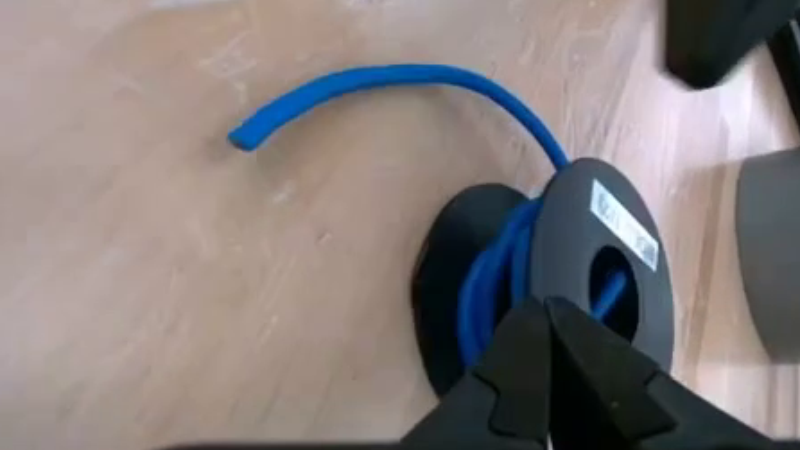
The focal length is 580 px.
Do the jaws appear to the right of the black spool located at (580, 250)?
[A] No
[B] Yes
[A]
where is the black spool located at (580, 250) relative to the blue length located at (504, 257) in camera left/right, up/down, forward/back terms? I need it in m.
right by 0.017 metres / up by 0.002 metres / back by 0.004 metres
